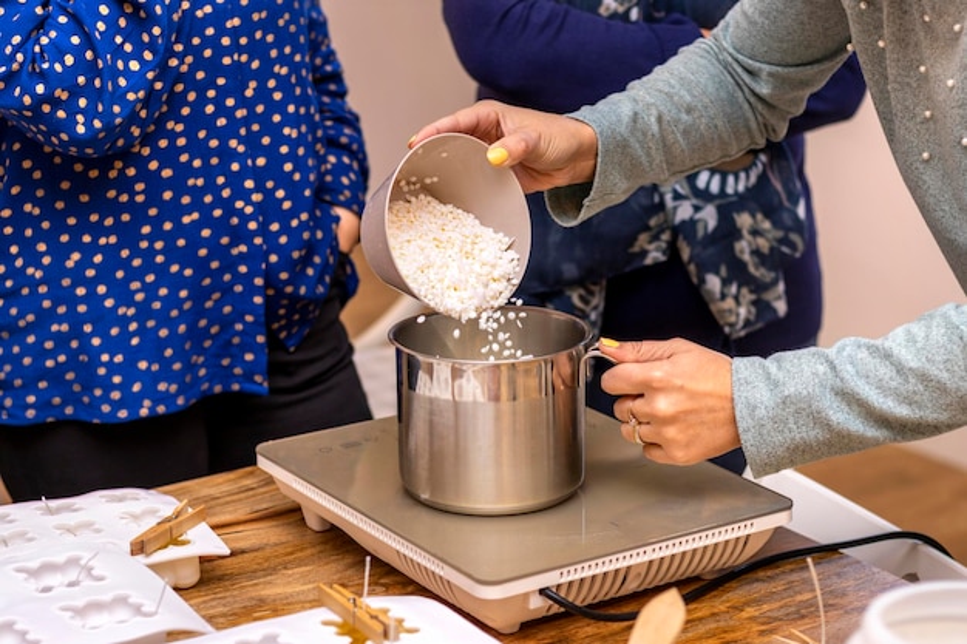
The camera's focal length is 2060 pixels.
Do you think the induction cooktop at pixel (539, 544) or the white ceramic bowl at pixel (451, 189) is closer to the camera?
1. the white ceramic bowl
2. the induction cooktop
2.
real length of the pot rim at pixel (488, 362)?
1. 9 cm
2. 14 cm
2.
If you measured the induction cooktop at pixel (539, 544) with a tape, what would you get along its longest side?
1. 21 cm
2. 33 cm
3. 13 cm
2.
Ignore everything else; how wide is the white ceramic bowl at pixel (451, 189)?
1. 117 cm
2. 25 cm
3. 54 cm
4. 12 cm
4.
